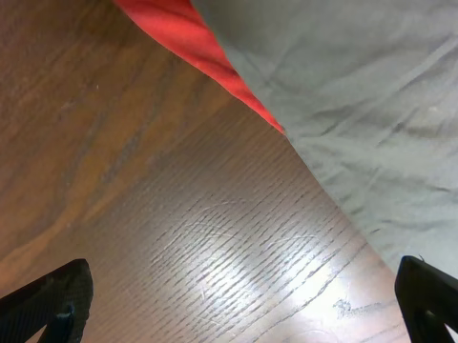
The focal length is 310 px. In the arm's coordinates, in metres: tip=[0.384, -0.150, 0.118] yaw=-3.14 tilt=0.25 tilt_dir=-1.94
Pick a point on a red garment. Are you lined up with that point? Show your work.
Red garment: pixel (166, 18)
Going straight down, the gripper lands at: (225, 185)
Offset right in the image ≈ -0.035 m
Offset up in the image ≈ 0.106 m
Image right, in the arm's axes = (cos(yaw), sin(yaw)) = (cos(-3.14), sin(-3.14)) = (-1.000, -0.002)
Image up, in the arm's axes = (-sin(yaw), cos(yaw)) = (0.002, -1.000)
Move = offset right × image right + offset up × image up = -0.035 × (-1.000, -0.002) + 0.106 × (0.002, -1.000) = (0.035, -0.106) m
Target = tip + move = (0.384, -0.150) + (0.035, -0.106) = (0.419, -0.256) m
Length of the move = √(0.035² + (-0.106)²) = 0.112 m
Lined up (within 0.02 m)? 0.112 ≥ 0.02, so no
